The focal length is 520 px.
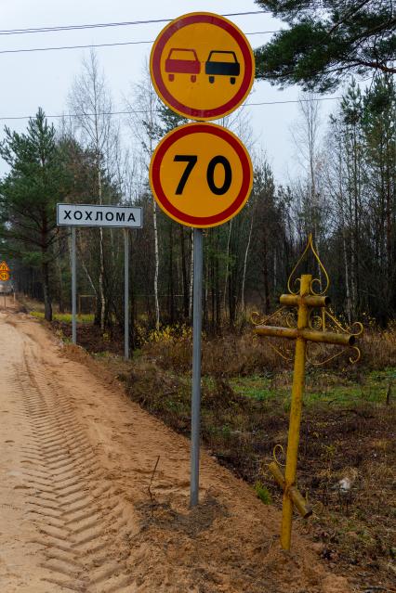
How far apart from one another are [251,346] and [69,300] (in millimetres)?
34970

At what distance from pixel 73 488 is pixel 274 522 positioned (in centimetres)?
156

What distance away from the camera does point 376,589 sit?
9.18 ft

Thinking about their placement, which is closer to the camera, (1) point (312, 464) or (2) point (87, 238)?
(1) point (312, 464)

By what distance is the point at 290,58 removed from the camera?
7684 mm

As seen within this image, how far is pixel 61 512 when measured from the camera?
3.54 metres

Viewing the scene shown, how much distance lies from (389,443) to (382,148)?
56.1 ft

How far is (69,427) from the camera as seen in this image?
5.83 m

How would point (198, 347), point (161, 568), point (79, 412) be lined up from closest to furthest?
1. point (161, 568)
2. point (198, 347)
3. point (79, 412)

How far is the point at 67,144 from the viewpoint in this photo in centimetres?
3219

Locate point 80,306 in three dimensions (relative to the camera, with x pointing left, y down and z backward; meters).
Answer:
(9.36, 0.81, -41.31)

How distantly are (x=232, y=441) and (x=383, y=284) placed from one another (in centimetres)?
1463

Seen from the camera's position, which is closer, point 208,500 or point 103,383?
point 208,500

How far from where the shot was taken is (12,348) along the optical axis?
1295 cm

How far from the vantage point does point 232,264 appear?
2638 cm

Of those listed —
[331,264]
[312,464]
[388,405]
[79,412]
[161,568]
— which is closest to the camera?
[161,568]

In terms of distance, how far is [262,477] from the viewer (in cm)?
487

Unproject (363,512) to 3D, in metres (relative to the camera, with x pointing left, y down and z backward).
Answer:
(-1.28, 1.67, -4.01)

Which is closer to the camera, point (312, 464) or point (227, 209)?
point (227, 209)

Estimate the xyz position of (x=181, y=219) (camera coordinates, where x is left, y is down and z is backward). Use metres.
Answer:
(0.10, -0.48, -3.20)

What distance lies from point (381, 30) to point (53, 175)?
68.2 ft

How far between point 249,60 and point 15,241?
1340 inches

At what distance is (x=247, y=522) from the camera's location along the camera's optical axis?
131 inches
